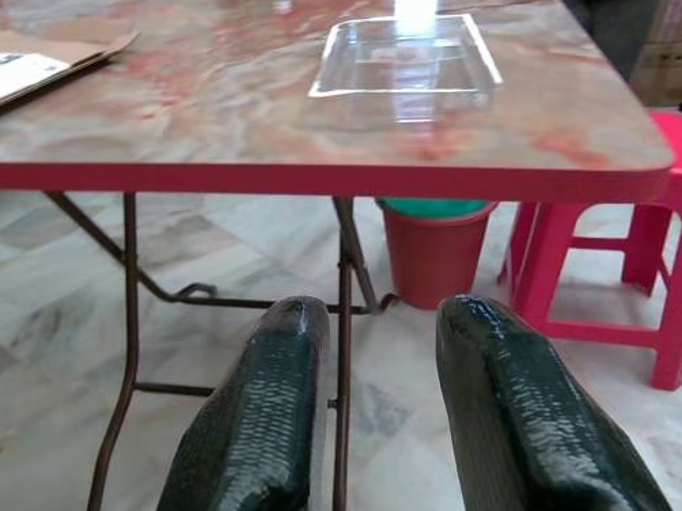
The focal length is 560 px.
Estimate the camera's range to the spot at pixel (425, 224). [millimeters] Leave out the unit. 1076
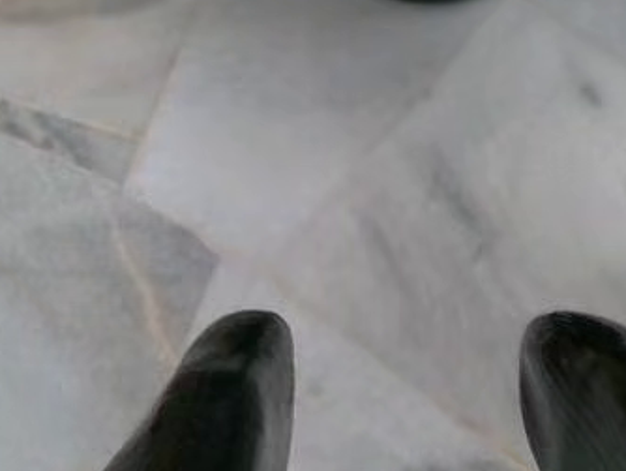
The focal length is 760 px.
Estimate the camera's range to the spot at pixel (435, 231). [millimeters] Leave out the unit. 709
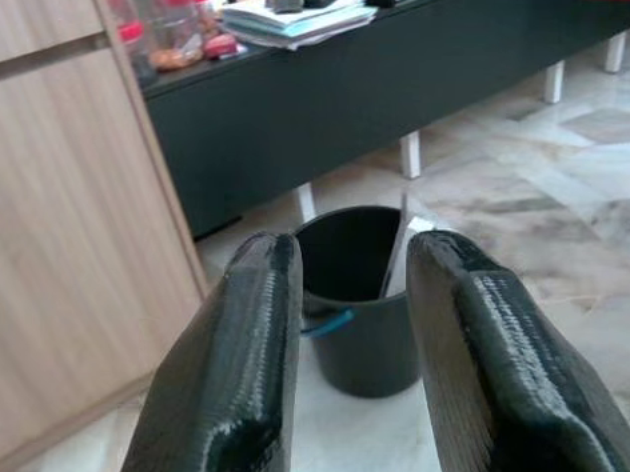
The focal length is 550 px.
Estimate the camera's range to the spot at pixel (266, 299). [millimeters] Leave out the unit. 73
